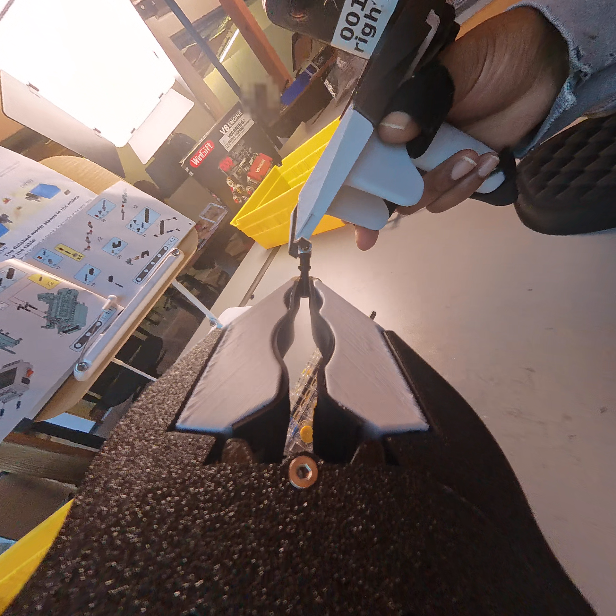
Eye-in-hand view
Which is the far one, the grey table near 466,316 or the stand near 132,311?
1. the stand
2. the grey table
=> 1
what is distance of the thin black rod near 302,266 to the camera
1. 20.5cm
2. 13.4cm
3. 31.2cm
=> 2
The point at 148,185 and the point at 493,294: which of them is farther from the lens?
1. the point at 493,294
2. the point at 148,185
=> 2
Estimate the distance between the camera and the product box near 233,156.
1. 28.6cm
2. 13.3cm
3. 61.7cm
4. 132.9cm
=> 3
